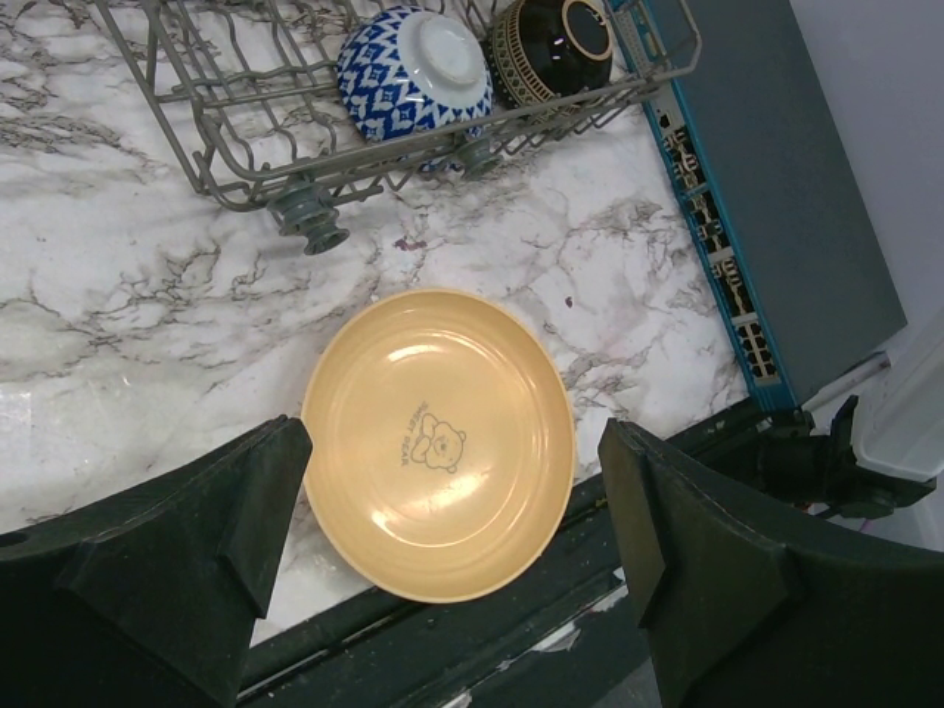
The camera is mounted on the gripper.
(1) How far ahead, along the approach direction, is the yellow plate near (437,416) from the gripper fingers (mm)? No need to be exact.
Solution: 144 mm
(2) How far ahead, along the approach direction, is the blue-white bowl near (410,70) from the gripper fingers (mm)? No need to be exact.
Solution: 300 mm
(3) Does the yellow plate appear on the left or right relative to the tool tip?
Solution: left
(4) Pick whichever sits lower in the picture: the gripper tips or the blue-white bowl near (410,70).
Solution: the gripper tips
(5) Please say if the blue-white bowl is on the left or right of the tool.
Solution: left
